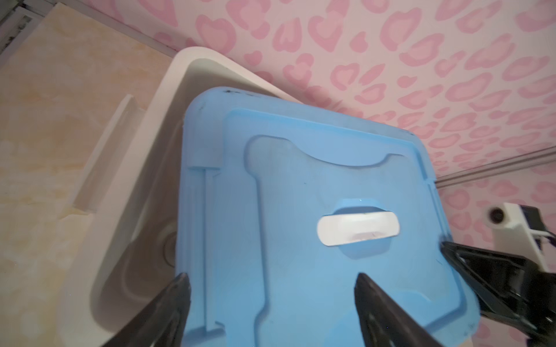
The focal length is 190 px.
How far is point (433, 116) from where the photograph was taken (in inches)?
19.29

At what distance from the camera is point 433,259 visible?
23.3cm

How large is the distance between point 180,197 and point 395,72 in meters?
0.463

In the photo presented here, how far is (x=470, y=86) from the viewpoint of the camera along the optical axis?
41.3 centimetres

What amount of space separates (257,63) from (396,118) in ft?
1.251

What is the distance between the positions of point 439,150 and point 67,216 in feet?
2.846

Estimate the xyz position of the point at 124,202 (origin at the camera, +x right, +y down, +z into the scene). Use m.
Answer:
(-0.096, 0.018, 0.128)

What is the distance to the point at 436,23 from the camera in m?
0.321

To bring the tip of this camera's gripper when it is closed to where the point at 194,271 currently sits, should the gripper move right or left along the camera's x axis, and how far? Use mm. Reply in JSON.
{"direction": "left", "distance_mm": 49}

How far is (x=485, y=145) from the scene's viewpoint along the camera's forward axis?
1.869 feet

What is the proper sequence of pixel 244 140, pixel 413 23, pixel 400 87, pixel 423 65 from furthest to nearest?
1. pixel 400 87
2. pixel 423 65
3. pixel 413 23
4. pixel 244 140

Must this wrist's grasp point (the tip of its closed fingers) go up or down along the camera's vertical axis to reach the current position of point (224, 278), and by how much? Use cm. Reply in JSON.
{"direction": "down", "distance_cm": 1.8}

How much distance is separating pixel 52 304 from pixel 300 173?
11.73 inches

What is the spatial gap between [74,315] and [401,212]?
29.5 centimetres

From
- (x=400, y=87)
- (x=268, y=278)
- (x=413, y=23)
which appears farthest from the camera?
(x=400, y=87)

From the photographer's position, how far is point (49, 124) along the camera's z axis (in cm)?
25.4

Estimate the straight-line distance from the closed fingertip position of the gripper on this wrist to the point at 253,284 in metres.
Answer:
0.058

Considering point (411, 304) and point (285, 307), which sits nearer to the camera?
point (285, 307)

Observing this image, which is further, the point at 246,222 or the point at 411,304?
the point at 411,304

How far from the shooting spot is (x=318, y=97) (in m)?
0.473

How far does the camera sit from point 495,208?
27.8 centimetres

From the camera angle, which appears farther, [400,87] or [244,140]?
[400,87]

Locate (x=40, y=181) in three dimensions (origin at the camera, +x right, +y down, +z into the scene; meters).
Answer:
(-0.278, 0.010, 0.234)

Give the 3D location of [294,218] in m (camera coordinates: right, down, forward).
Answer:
(0.021, 0.039, 0.175)

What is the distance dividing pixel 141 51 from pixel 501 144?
920 millimetres

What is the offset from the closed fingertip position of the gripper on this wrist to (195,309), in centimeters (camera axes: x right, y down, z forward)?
(-4.6, 2.9, 2.8)

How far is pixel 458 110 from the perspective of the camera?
471mm
